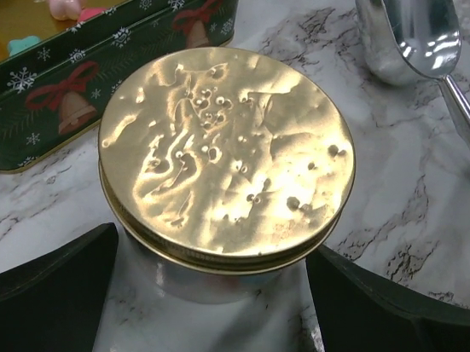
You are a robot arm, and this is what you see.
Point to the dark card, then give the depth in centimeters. I'd need a view that shows the dark card, and this one doesn't.
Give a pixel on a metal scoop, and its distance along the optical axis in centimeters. (412, 43), 19.2 cm
